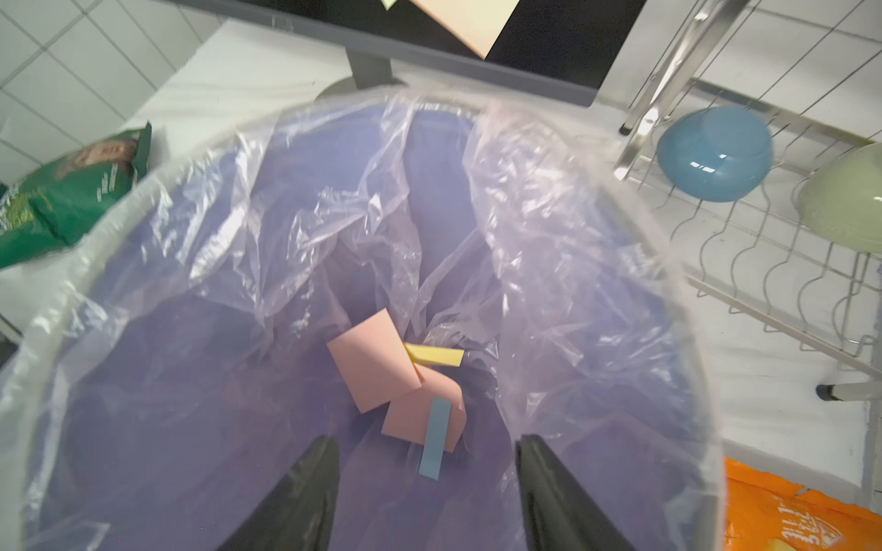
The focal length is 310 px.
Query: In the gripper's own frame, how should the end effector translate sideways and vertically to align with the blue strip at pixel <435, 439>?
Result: Right 4 mm, down 157 mm.
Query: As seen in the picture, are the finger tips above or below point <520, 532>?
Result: Above.
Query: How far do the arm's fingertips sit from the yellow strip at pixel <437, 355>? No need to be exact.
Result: 191 mm.
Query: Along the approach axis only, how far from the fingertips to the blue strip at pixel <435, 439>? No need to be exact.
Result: 123 mm.
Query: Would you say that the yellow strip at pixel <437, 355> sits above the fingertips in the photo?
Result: Yes.
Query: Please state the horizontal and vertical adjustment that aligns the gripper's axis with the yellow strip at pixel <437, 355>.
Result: Right 5 mm, down 101 mm.
